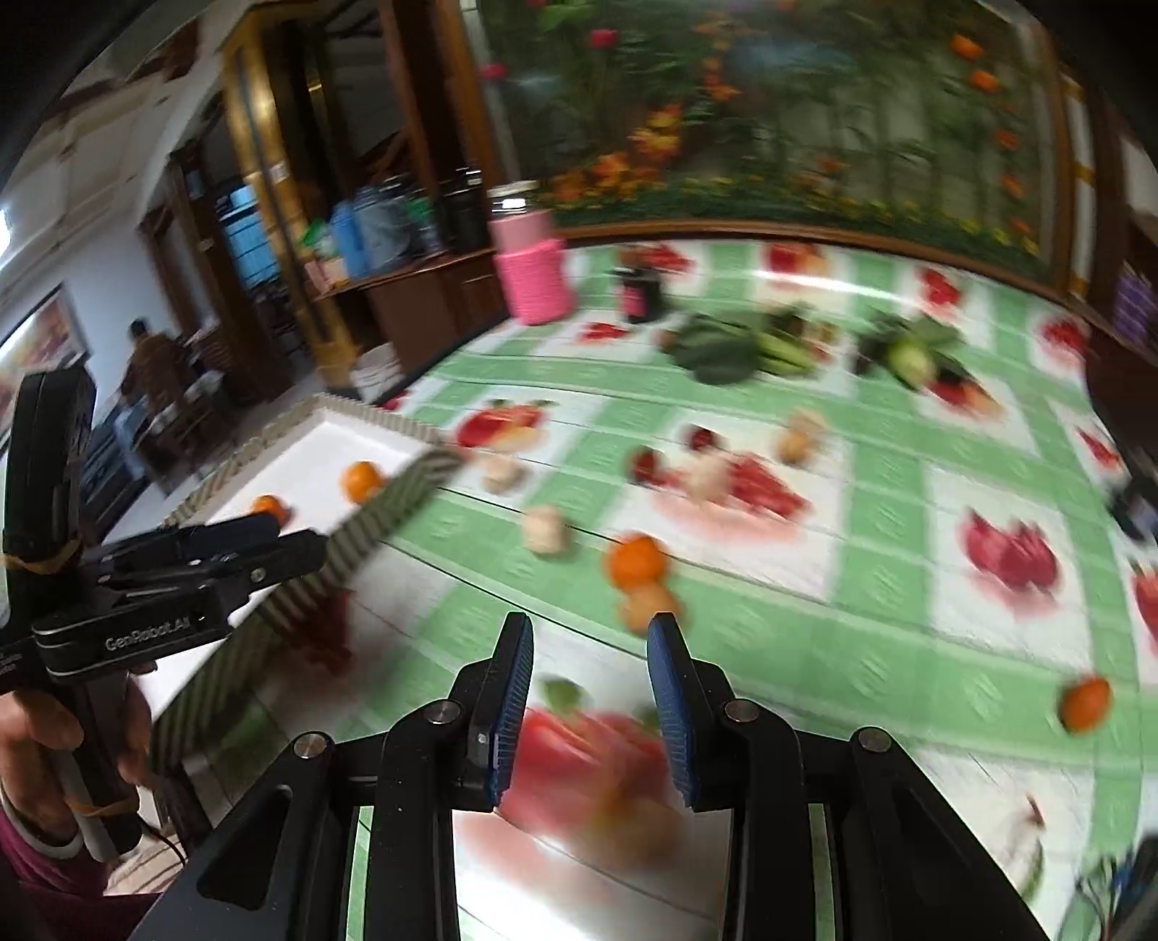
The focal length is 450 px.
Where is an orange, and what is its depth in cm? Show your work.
Location: (637, 563)
Edges: (606, 570), (663, 553)
Size in pixels = sqrt((663 - 606)^2 + (570 - 553)^2) = 59 px
Real size ≈ 2.9 cm
Distance = focal length * real size / size in pixels = 450 * 2.9 / 59 = 22.1 cm
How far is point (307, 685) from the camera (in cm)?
21.0
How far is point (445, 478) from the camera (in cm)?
32.0
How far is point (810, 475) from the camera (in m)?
0.257
